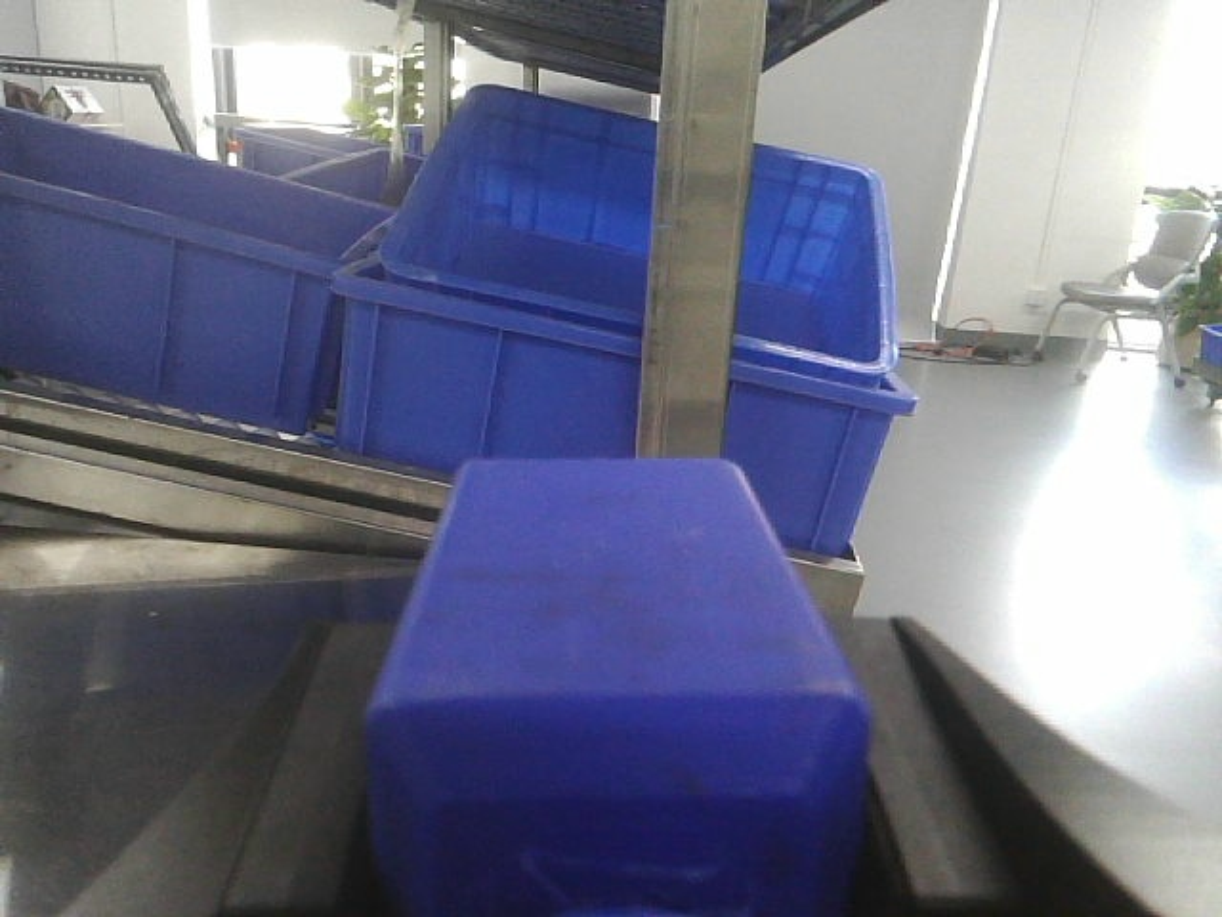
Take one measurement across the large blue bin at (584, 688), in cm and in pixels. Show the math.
Real size ≈ 3.7 cm
Edges: (377, 688), (858, 688)
Apparent size = 858 - 377 = 481 px
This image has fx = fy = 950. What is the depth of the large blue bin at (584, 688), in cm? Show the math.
Distance = focal length * real size / apparent size = 950 * 3.7 / 481 = 7.3 cm
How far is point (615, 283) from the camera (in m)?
1.01
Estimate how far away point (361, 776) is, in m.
0.08
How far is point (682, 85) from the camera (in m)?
0.62
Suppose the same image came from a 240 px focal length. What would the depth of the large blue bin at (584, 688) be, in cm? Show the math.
Distance = focal length * real size / apparent size = 240 * 3.7 / 481 = 1.8 cm
